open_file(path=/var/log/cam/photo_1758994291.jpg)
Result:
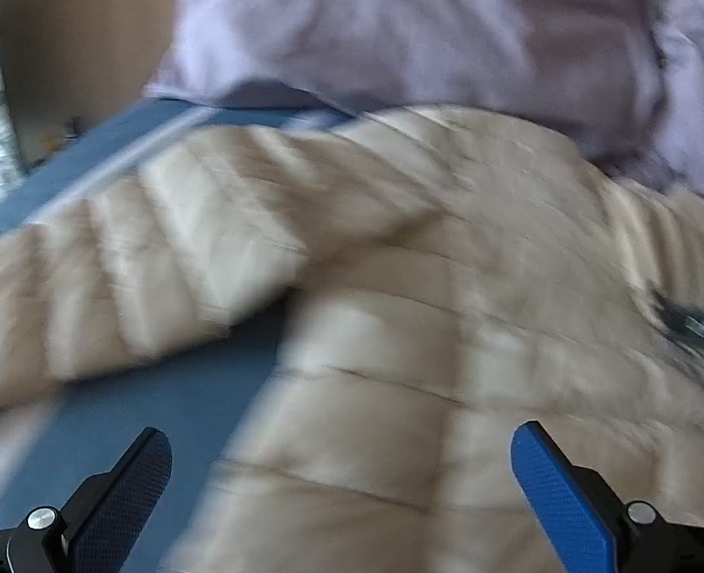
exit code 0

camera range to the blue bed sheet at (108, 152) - 0.34 meters.
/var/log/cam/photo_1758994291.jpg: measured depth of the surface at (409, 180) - 0.27 meters.
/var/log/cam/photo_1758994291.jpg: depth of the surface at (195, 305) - 0.18 meters.
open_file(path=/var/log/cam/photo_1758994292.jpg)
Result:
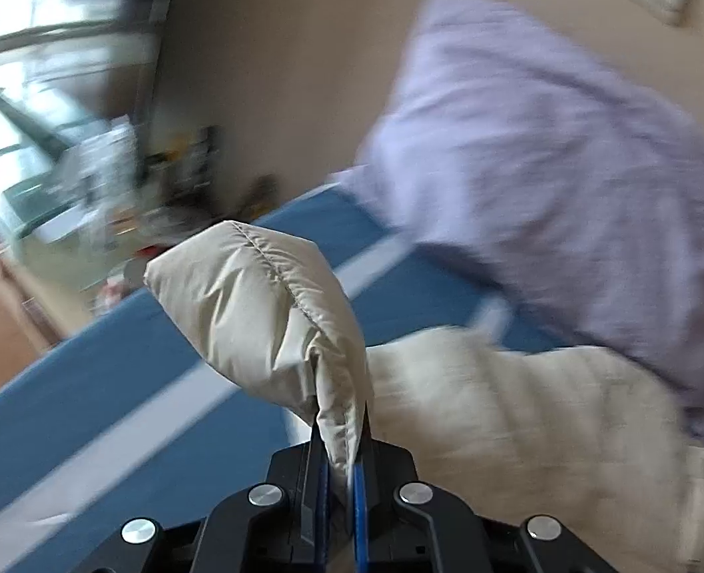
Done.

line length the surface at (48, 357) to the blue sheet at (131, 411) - 0.07 meters.
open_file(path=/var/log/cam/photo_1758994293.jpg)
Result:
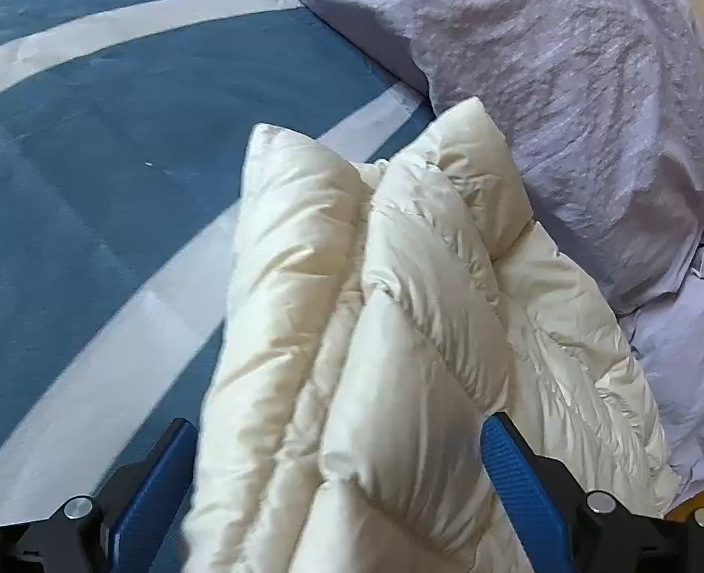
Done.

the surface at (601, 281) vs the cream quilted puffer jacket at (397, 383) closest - The cream quilted puffer jacket at (397, 383).
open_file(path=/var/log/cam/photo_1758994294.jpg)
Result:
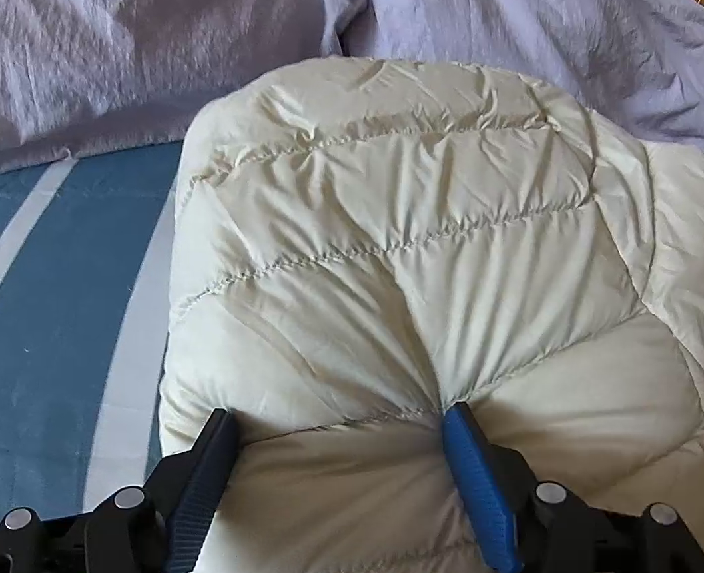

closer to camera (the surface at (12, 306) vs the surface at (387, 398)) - The surface at (387, 398).
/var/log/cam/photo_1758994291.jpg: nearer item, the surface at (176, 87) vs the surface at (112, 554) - The surface at (112, 554).
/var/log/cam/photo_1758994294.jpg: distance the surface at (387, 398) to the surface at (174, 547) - 0.06 meters.
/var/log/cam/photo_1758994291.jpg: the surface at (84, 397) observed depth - 0.16 meters.
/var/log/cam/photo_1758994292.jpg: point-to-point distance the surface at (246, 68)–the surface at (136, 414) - 0.65 meters.
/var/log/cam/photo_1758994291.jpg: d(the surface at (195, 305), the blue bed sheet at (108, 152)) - 0.27 meters.
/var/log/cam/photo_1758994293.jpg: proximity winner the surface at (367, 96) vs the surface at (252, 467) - The surface at (252, 467).
